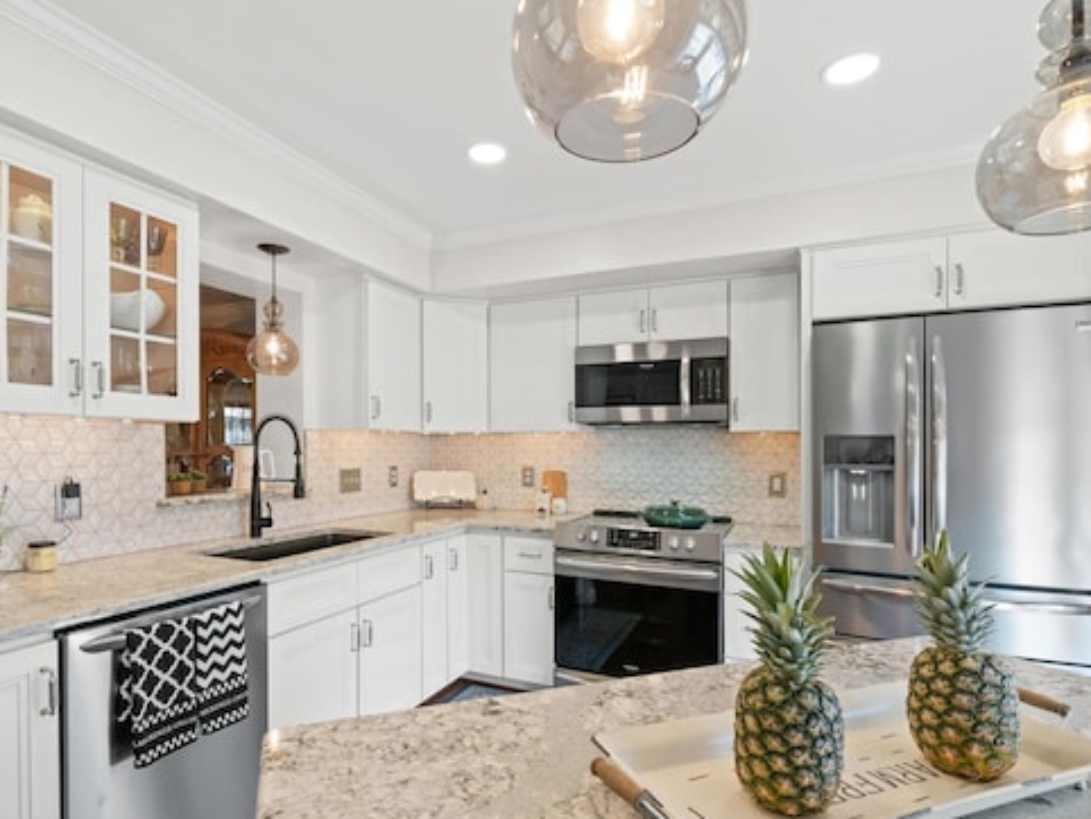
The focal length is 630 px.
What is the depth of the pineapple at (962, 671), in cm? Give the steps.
Endpoints: (946, 529), (946, 773)
True size ~ 32.5 cm
Size in the image = 773 - 529 = 244 px
Depth = focal length * true size / size in the image = 630 * 32.5 / 244 = 83.9 cm
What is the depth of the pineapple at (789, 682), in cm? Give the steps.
Endpoints: (789, 547), (789, 818)
True size ~ 31.4 cm
Size in the image = 818 - 547 = 271 px
Depth = focal length * true size / size in the image = 630 * 31.4 / 271 = 73.0 cm
